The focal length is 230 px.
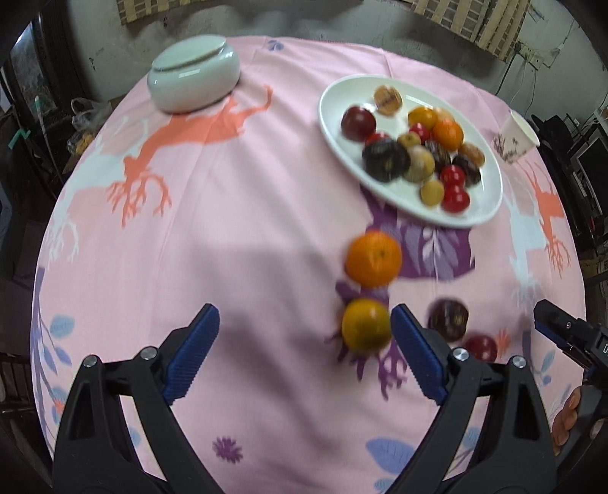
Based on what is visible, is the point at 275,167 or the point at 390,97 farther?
the point at 390,97

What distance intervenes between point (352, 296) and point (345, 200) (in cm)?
9.0

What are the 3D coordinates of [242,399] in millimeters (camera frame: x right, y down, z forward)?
(-47, 120, 145)

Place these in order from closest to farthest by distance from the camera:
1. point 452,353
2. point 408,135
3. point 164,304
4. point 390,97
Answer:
point 452,353 < point 164,304 < point 408,135 < point 390,97

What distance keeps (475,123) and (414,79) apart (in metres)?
0.14

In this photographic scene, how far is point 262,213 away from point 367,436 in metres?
0.22

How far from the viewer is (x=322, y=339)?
0.554 feet

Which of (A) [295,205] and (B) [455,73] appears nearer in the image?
(A) [295,205]

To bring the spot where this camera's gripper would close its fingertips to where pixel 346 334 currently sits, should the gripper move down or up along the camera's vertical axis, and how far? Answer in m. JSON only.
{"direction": "down", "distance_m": 0.031}

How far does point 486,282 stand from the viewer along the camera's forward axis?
196 millimetres

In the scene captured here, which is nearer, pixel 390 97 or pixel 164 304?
pixel 164 304

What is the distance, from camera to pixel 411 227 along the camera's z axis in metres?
0.21

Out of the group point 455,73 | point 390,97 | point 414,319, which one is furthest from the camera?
point 455,73

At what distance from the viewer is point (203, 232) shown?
19.2 centimetres

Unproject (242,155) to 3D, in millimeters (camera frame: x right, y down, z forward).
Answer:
(-64, -89, 226)

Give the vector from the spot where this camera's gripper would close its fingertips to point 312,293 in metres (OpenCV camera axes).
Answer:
(0.007, 0.006, 0.051)

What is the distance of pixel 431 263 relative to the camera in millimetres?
199

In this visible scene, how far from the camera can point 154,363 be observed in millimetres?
64

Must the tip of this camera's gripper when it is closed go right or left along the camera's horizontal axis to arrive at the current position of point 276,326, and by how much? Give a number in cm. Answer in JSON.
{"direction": "left", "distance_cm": 2.1}

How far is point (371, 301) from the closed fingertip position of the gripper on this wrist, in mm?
57

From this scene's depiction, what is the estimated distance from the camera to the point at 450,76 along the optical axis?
1.183 ft

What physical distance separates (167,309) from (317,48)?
481 mm

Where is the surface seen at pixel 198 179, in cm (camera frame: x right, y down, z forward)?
(-10.7, -6.3, 21.2)

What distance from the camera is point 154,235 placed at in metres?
0.19

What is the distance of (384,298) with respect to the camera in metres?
0.18

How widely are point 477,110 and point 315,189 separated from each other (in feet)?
1.35

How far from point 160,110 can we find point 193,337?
1.098 ft
